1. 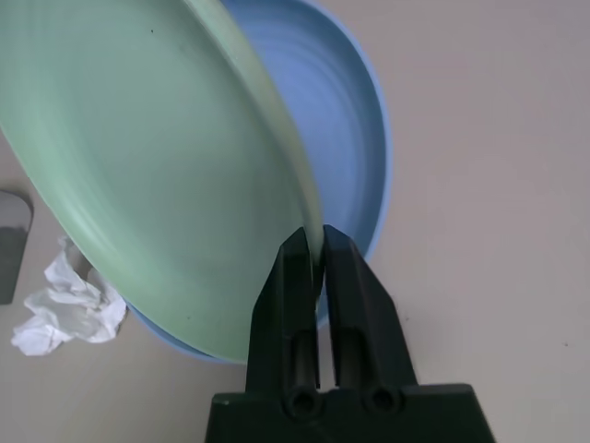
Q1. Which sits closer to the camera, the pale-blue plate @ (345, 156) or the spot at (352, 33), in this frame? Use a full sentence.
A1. When the pale-blue plate @ (345, 156) and the spot at (352, 33) are compared by distance to the camera, the closer is the pale-blue plate @ (345, 156).

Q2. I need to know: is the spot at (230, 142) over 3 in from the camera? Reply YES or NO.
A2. YES

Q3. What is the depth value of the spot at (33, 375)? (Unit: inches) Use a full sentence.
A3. Seen from the camera, the spot at (33, 375) lies at a depth of 8.7 in.

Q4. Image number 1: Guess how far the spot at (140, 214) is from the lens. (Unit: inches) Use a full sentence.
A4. The distance from the camera to the spot at (140, 214) comes out to 7.3 in.

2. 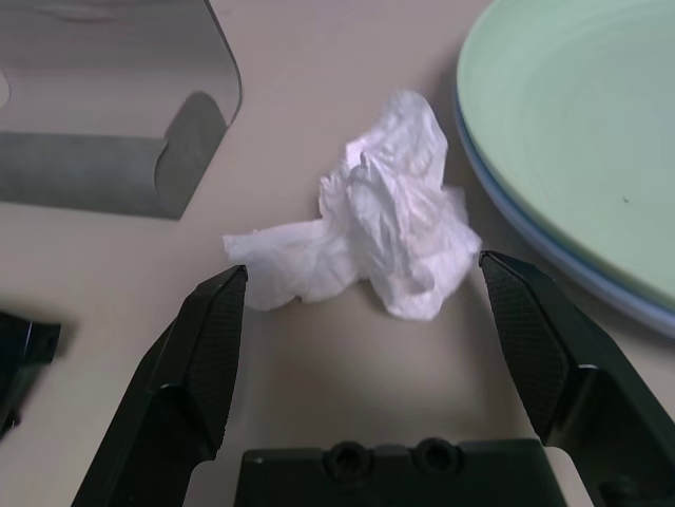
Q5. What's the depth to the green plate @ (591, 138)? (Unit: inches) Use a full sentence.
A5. Relative to the camera, the green plate @ (591, 138) sits at a depth of 5.7 in.

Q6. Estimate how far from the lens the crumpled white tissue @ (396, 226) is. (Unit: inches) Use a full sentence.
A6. The crumpled white tissue @ (396, 226) has a depth from the camera of 4.4 in.

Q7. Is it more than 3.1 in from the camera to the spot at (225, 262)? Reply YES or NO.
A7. YES

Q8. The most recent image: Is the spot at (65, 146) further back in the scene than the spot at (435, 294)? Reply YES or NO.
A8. YES

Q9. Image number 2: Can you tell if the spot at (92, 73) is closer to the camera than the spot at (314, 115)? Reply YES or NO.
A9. NO

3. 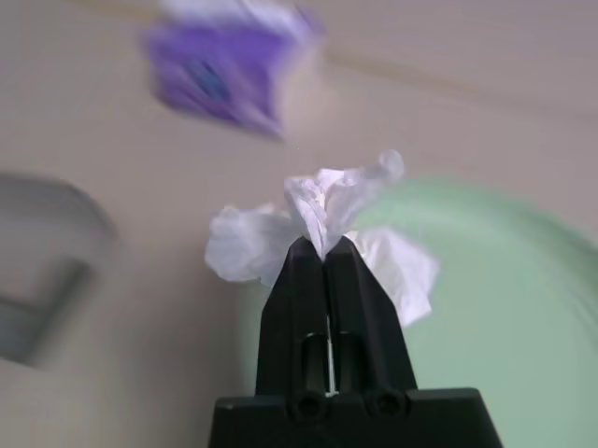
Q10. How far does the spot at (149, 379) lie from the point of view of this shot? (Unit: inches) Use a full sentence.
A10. The range from the camera to the spot at (149, 379) is 6.9 in.

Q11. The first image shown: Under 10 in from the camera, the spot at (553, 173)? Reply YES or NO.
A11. YES

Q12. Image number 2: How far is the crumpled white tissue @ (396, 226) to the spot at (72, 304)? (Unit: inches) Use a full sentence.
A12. The distance separating the crumpled white tissue @ (396, 226) and the spot at (72, 304) is roughly 4.6 in.

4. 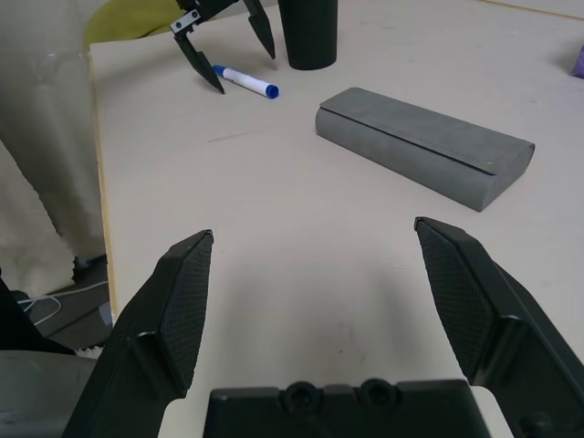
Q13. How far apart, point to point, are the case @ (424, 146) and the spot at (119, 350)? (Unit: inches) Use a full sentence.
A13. As the crow flies, the case @ (424, 146) to the spot at (119, 350) is 9.2 in.

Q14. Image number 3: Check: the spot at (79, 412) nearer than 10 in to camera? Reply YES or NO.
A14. YES

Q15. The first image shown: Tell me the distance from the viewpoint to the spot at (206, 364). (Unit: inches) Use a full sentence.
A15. The distance from the camera to the spot at (206, 364) is 7.6 in.

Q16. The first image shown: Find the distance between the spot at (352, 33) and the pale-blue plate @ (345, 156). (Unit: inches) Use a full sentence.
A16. A straight line from the spot at (352, 33) to the pale-blue plate @ (345, 156) would be 3.8 in long.

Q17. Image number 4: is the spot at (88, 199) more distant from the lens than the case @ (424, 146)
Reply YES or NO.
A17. YES

